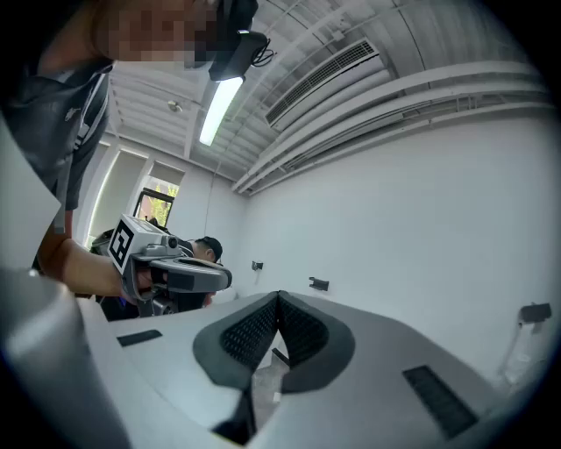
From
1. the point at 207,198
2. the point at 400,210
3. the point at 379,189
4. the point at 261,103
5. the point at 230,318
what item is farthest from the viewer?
the point at 207,198

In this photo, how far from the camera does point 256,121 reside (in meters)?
1.493

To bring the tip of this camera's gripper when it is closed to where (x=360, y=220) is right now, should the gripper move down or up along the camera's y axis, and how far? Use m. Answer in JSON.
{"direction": "up", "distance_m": 0.082}

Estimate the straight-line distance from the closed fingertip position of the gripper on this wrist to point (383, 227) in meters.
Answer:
1.158

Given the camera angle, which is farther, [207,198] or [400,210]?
[207,198]

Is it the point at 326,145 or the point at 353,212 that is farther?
the point at 326,145

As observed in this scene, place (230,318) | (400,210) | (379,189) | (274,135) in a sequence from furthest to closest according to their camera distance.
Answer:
(274,135)
(379,189)
(400,210)
(230,318)

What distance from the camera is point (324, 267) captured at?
47.41 inches

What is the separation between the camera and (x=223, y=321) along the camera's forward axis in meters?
0.060

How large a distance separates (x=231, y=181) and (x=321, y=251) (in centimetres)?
252.8

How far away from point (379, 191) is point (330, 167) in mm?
723

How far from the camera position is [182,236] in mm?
2108

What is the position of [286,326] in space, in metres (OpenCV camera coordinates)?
(0.004, 0.082, 0.090)

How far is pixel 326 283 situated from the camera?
1098 mm

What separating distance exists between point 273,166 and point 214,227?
65.82 inches

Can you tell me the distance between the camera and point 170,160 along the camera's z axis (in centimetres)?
205.1

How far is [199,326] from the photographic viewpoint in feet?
0.169

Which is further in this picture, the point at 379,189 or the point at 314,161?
the point at 314,161

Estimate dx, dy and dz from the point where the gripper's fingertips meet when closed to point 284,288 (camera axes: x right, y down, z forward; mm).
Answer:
(45, 715, 1380)

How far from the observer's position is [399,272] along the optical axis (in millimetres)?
729

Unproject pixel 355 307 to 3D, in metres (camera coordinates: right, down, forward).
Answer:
(0.591, 0.667, 0.871)

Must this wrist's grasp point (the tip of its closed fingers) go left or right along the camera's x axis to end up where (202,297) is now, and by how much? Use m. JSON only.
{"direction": "left", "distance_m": 0.102}

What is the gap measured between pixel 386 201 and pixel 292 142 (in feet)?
3.852

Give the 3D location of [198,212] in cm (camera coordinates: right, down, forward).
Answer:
(-162.1, -21.8, 234.7)

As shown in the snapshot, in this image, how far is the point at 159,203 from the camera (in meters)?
1.986

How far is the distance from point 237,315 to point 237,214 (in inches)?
116.05

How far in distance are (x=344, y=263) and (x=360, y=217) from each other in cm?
43.4
